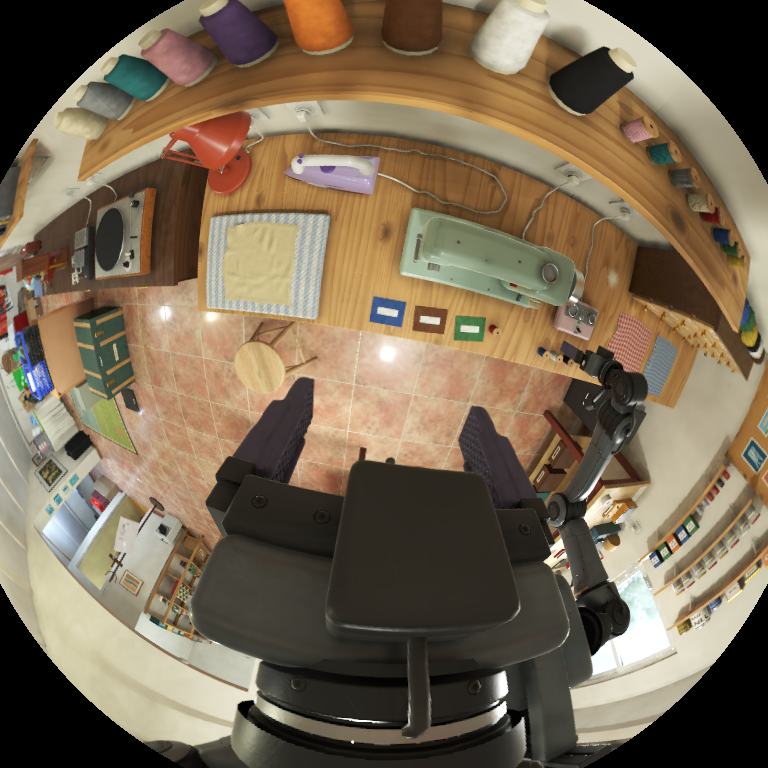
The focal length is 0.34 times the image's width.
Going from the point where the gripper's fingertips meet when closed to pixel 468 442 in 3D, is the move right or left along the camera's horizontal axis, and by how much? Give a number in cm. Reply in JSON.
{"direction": "right", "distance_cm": 4.5}

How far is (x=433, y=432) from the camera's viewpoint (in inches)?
74.41

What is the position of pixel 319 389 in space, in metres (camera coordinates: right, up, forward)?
(-0.444, -0.038, 1.758)

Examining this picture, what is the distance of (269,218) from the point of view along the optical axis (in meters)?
0.61

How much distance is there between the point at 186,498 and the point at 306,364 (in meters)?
3.05

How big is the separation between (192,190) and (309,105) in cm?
57.2

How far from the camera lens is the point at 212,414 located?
6.284ft

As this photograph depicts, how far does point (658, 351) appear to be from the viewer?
28.98 inches

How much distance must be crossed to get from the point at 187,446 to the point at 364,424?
1965 mm

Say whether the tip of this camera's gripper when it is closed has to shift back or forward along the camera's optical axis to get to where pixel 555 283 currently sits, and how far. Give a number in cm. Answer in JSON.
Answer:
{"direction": "forward", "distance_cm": 28.4}

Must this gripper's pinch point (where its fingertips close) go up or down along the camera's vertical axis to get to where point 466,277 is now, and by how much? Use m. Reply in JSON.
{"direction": "up", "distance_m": 0.302}

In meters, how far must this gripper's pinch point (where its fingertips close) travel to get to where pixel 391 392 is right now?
1.59

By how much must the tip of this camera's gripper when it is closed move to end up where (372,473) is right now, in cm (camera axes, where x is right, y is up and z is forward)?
(-0.7, -0.1, -10.6)

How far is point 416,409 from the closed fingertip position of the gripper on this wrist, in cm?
166.8

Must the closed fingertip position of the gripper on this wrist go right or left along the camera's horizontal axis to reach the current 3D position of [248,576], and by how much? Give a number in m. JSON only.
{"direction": "left", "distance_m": 0.034}

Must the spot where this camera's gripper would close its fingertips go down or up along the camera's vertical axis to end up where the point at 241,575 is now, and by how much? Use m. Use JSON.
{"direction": "down", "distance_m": 0.025}

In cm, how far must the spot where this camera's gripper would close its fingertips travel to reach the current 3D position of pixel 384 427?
175.1

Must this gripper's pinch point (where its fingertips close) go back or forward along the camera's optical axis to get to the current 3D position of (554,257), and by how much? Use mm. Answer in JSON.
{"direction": "forward", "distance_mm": 260}

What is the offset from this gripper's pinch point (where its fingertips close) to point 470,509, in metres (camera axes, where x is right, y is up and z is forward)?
(0.013, -0.008, -0.112)

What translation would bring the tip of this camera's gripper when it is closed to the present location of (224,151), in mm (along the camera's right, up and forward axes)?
(-280, 420, 103)
